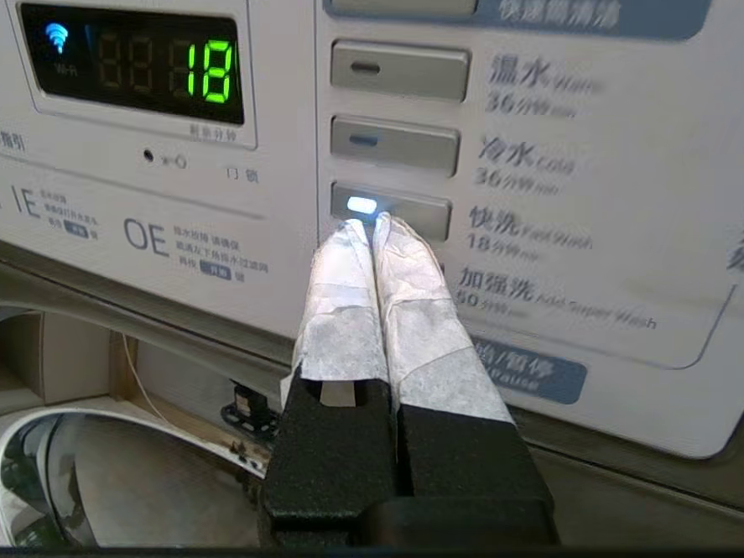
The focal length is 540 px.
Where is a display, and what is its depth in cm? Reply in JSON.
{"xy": [139, 59], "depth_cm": 14.4}
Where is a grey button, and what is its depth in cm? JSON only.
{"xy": [385, 141], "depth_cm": 12.7}
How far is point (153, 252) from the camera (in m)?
0.177
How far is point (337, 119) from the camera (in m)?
0.128
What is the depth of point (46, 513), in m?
0.446
